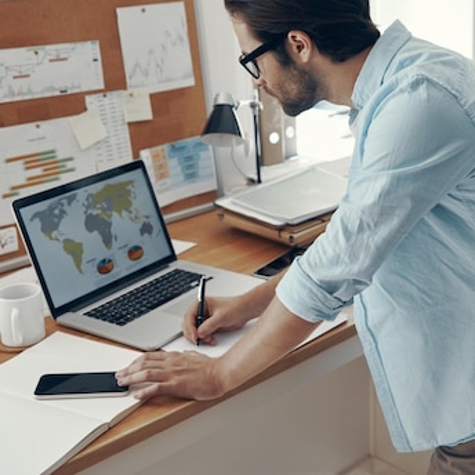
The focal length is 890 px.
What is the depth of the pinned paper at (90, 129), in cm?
201.0
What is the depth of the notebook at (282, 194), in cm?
215.0
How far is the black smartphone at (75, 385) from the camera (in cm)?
141.0
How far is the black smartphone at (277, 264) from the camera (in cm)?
194.6
